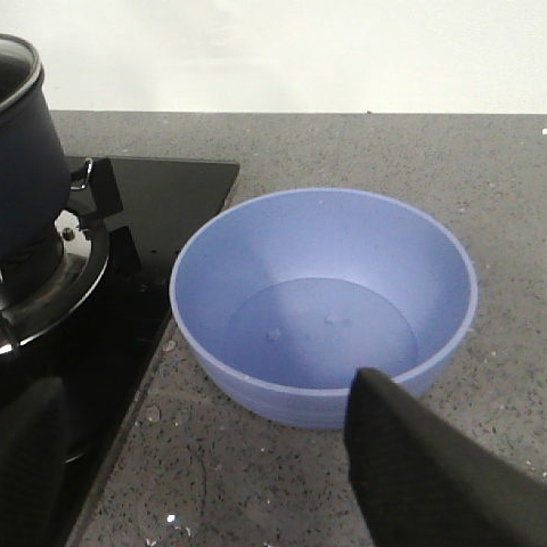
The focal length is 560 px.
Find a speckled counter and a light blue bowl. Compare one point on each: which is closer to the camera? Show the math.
Speckled counter: at (480, 148), depth ≈ 46.6 cm
Light blue bowl: at (326, 302), depth ≈ 34.3 cm
Comparison: 34.3 < 46.6
Closer to the camera: light blue bowl
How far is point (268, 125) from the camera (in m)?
0.544
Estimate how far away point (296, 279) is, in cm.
35.5
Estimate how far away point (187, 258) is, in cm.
30.9
